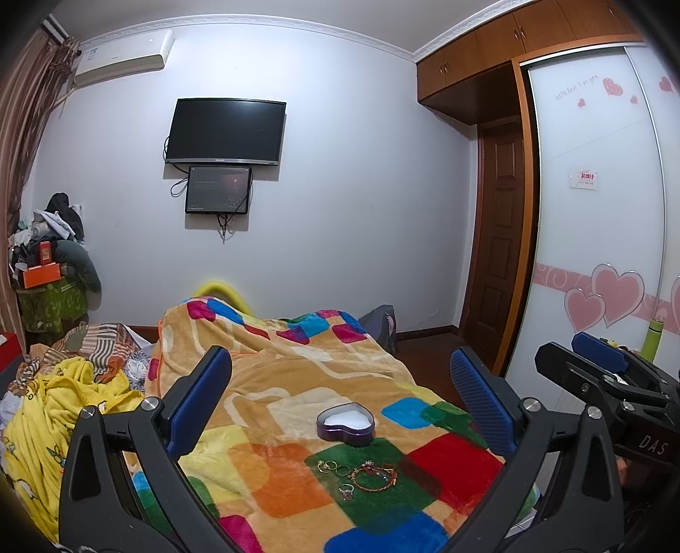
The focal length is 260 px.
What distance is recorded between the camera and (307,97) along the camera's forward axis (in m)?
1.511

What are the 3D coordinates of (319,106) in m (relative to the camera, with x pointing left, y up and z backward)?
(0.147, 1.177, -1.555)

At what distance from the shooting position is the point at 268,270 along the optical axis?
168.0 centimetres

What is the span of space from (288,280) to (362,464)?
148.7 centimetres

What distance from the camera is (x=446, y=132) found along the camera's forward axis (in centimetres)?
197.3

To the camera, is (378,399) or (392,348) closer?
(378,399)

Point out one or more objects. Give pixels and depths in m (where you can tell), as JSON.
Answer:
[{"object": "stone", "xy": [347, 492], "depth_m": 0.269}, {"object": "wardrobe", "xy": [595, 213]}, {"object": "wall TV", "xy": [225, 131], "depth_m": 1.314}, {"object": "red bracelet", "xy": [375, 473]}, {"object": "purple heart-shaped box", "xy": [345, 423], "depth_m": 0.409}, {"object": "patchwork blanket", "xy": [271, 383], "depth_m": 0.528}]

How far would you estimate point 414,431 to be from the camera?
40.4 cm

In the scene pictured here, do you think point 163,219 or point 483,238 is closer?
point 163,219

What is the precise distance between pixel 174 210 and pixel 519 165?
2554mm

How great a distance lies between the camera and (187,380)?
8.2cm

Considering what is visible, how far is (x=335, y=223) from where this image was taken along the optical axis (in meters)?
1.782

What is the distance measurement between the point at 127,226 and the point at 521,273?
91.30 inches

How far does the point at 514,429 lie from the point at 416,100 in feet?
7.837

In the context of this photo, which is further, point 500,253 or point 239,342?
point 500,253

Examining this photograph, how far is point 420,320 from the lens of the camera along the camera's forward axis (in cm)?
226.4

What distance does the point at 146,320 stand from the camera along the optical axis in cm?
141.4

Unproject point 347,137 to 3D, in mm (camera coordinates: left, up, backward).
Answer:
(-50, 975, -1678)
